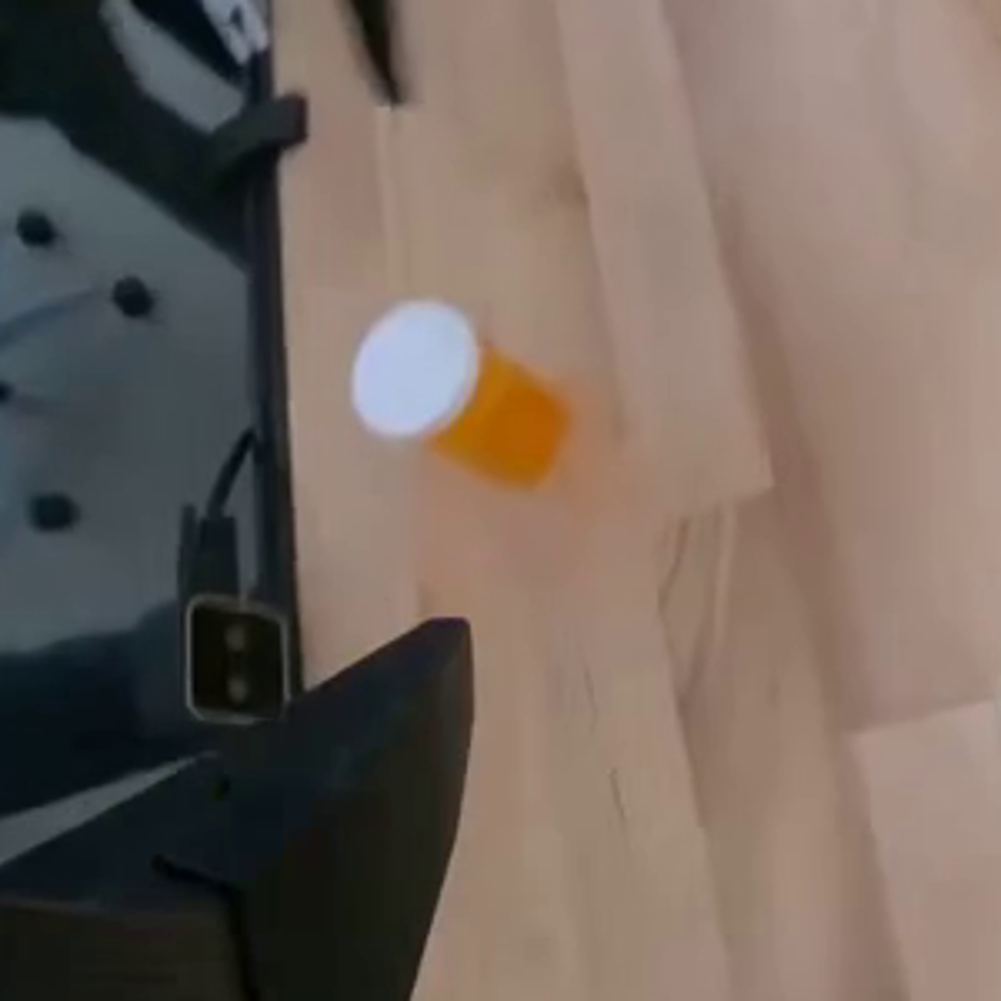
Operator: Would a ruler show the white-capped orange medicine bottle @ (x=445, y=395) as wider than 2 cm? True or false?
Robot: True.
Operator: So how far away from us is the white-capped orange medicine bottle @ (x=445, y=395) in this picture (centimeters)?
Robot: Somewhere near 32.7 cm.
